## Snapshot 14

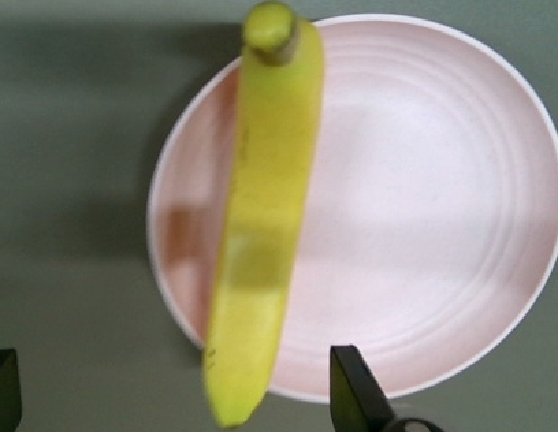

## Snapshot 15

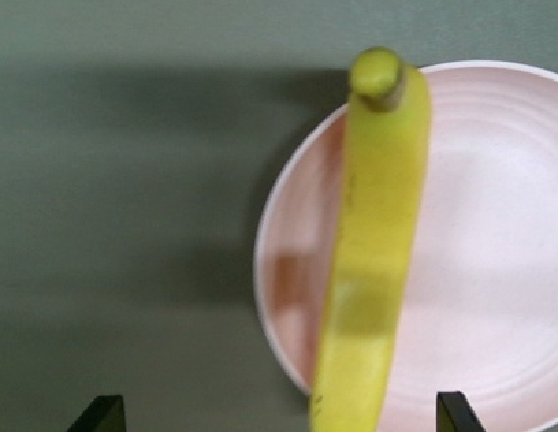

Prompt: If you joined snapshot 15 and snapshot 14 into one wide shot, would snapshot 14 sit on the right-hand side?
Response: Yes

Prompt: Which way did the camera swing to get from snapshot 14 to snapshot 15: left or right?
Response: Left

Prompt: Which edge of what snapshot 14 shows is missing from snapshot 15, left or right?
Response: Right

